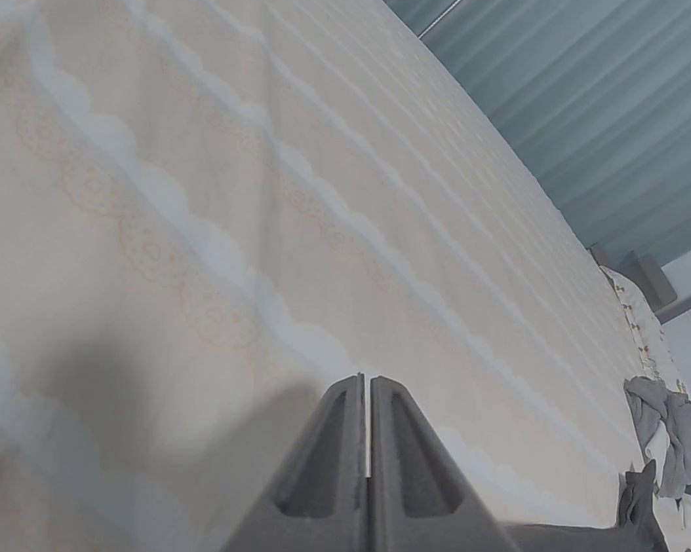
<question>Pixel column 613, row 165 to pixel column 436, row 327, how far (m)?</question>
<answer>Around 1.497 m, point to point.</answer>
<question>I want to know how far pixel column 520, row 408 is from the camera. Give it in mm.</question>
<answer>Approximately 218 mm.</answer>
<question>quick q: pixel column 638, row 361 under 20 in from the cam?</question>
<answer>no</answer>
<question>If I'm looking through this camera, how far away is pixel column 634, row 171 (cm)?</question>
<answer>It's about 111.1 cm away.</answer>
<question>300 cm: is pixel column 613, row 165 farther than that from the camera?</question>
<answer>no</answer>
